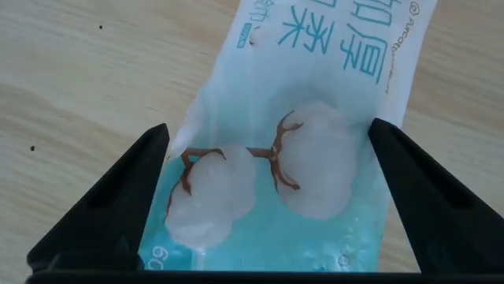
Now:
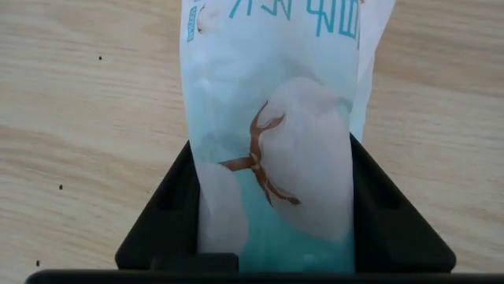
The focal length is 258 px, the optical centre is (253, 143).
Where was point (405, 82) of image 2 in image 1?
hidden
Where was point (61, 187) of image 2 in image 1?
[32, 148]
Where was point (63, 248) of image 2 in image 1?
[21, 213]
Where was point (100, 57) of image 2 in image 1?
[101, 26]
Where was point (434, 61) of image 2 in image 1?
[414, 88]
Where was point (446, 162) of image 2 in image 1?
hidden
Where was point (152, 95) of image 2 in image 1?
[149, 72]
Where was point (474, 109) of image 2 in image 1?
[442, 135]
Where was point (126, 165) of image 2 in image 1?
[109, 136]
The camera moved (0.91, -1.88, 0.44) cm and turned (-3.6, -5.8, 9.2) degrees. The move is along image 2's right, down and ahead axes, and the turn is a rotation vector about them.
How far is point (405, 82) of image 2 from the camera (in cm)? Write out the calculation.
Same point in image 1: hidden, so can't triangulate
Depth by eye ≈ 17.6 cm
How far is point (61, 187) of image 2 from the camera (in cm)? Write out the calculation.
Same point in image 1: (32, 148)
Lens distortion: small
With the camera's turn undone = (32, 148) rotated by (3.6, 5.8, -9.2) degrees = (76, 163)
Disparity in y = 163 - 187 = -24 px
Pixels from centre = 163 - 143 = 20 px
Depth = (focal length * move down - pixels from centre * move ahead) / disparity = (258 * (-1.88) - 20 * 0.44) / (-24) = (-485.04 - 8.8) / (-24) = -493.84 / (-24) = 20.6 cm
